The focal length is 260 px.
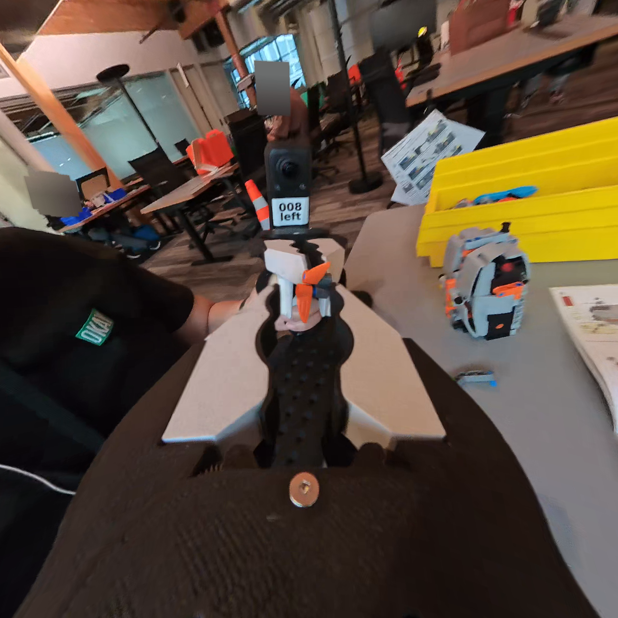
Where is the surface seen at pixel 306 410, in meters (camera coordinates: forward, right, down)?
(0.292, -0.003, 0.114)

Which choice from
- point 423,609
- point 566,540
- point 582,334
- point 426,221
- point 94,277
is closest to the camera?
point 423,609

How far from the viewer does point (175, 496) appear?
0.049 m

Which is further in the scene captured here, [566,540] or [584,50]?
[584,50]

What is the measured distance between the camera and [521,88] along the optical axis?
2367mm

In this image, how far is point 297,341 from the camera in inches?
14.94

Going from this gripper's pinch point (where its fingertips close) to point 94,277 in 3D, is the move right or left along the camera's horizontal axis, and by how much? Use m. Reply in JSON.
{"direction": "left", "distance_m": 0.253}

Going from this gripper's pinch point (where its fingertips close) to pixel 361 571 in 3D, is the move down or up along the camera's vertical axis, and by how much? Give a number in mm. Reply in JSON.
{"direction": "down", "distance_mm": 54}

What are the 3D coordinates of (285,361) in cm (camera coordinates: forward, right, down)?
(35.8, -3.3, 7.3)

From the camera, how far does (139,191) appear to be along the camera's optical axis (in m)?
3.264

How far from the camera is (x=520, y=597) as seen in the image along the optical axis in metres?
0.038

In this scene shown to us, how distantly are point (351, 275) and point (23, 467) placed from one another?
0.467 m

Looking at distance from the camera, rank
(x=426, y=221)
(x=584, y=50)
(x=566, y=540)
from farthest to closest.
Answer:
(x=584, y=50) → (x=426, y=221) → (x=566, y=540)

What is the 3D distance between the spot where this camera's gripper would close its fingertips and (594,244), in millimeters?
390

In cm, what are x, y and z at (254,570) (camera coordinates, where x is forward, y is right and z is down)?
(4.1, -0.9, 4.1)

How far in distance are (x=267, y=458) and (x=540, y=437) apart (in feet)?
0.814

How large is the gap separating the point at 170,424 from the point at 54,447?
28.4 cm

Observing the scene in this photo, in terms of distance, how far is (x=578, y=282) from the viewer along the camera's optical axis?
1.035 ft

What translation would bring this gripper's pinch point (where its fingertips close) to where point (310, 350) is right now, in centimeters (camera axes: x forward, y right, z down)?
(20.4, 0.4, 7.0)

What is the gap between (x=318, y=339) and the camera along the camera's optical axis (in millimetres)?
367

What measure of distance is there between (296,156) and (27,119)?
5.852 m

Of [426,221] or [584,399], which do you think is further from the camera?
[426,221]

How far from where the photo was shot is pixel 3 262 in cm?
25.3

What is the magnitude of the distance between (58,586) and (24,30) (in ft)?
17.792

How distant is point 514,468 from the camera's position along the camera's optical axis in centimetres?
5.7

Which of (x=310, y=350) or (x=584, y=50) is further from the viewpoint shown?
(x=584, y=50)

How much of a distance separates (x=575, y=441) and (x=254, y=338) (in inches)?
11.06
